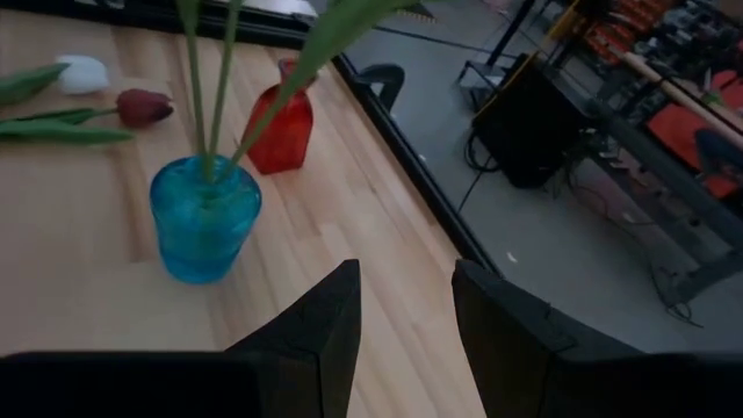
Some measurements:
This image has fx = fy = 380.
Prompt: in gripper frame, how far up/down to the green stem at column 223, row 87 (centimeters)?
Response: 4.7 cm up

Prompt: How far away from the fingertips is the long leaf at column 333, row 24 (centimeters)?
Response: 9.7 cm

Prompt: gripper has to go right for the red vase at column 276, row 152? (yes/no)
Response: No

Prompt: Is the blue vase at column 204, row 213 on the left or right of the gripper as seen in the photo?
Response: Left

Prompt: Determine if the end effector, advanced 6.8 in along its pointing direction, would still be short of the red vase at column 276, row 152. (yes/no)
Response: Yes

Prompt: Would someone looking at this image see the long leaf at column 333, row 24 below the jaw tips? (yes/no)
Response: No

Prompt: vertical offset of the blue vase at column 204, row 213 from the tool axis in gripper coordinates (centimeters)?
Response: 2.8 cm down

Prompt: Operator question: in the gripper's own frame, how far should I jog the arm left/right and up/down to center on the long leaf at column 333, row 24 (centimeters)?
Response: 2.6 cm to the left / 7.2 cm up

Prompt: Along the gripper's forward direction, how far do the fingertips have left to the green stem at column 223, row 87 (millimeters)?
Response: 121 mm

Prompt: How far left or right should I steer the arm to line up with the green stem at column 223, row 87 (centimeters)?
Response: 9.5 cm to the left

